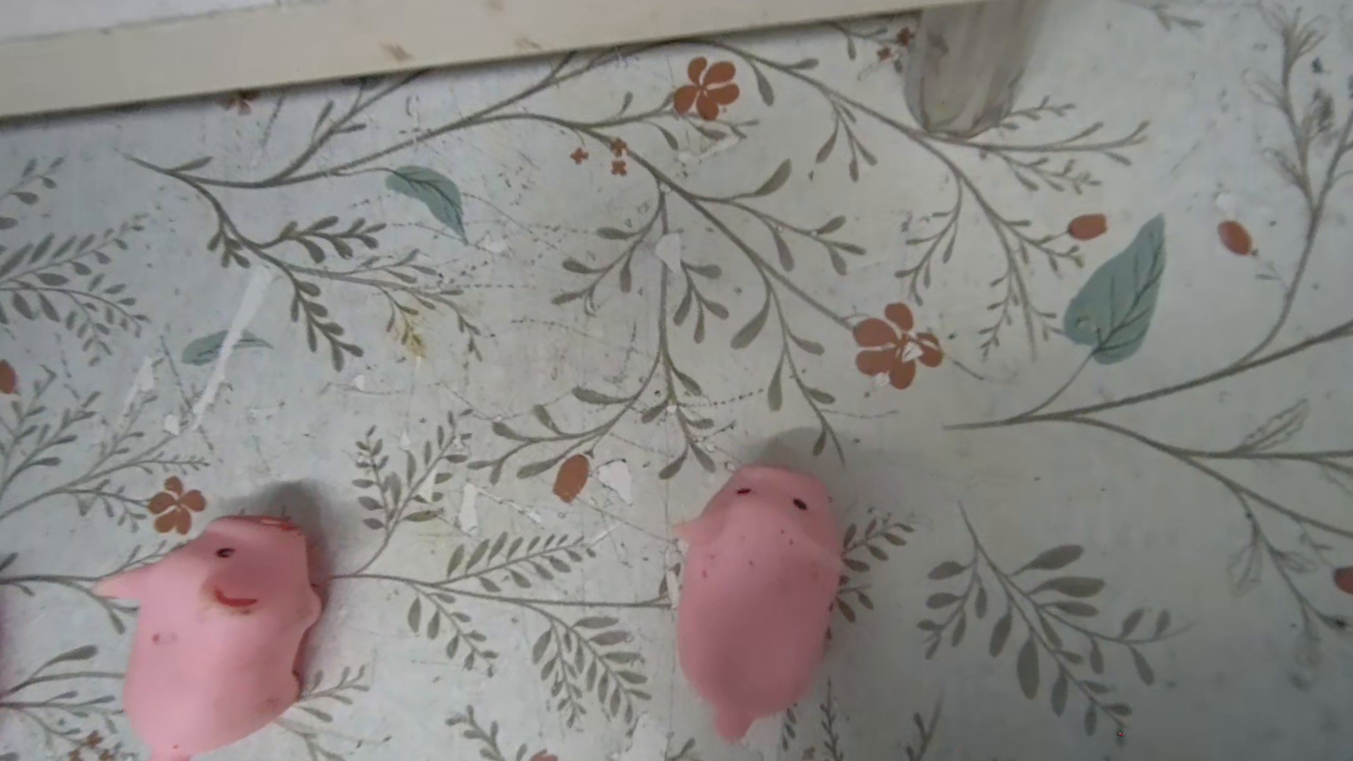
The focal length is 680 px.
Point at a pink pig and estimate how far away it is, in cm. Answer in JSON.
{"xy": [224, 596], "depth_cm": 13.8}
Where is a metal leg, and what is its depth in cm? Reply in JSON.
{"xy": [978, 41], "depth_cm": 13.1}
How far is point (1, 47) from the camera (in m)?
0.111
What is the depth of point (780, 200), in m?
0.160
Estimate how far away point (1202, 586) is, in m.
0.141
